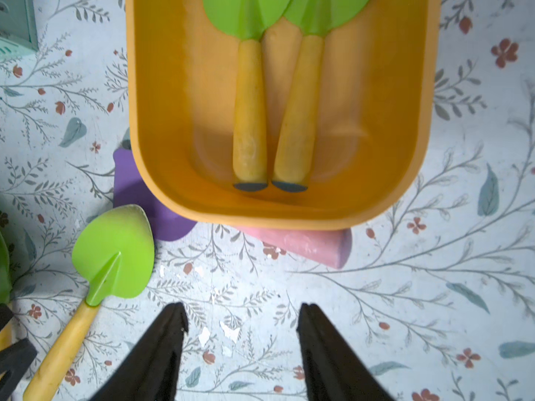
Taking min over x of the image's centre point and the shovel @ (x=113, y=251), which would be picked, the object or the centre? the object
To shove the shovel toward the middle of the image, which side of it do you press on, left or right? left
